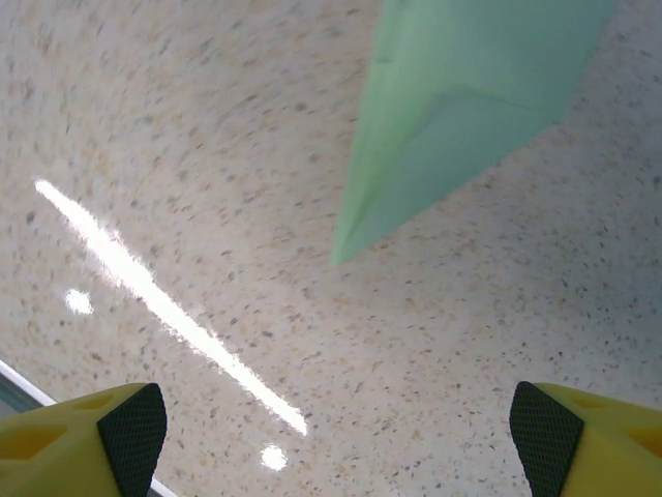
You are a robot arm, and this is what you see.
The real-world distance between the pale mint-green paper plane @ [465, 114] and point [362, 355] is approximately 12.9 cm.
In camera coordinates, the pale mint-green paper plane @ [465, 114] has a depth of 19.4 cm.
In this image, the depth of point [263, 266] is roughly 19.8 cm.
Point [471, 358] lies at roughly 21.1 cm from the camera.
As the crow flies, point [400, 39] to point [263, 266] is 12.5 cm.
